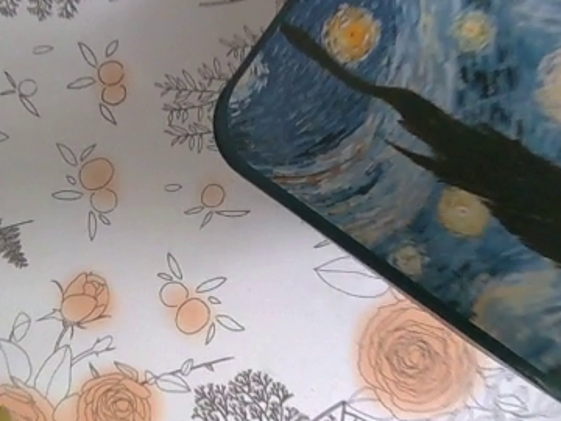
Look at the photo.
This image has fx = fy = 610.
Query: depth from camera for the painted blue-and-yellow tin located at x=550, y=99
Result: 13.2 centimeters
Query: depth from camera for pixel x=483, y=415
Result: 20.0 centimeters
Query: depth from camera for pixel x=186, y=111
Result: 21.8 centimeters
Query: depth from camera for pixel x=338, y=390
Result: 20.5 centimeters
